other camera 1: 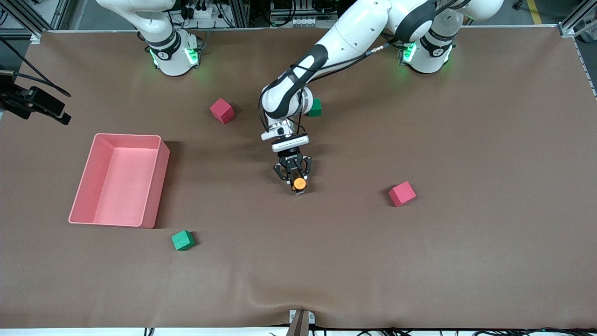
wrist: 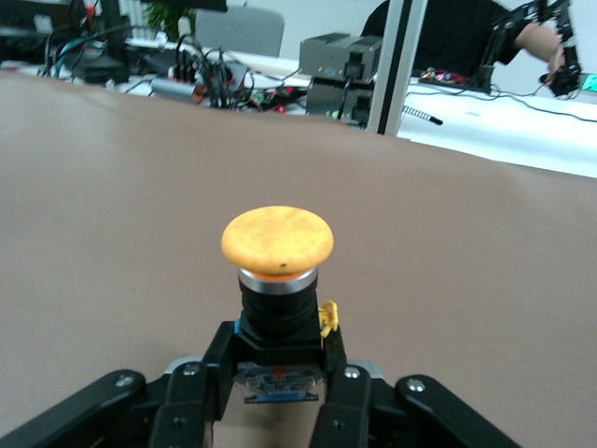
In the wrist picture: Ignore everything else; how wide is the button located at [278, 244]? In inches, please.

About 1.5 inches.

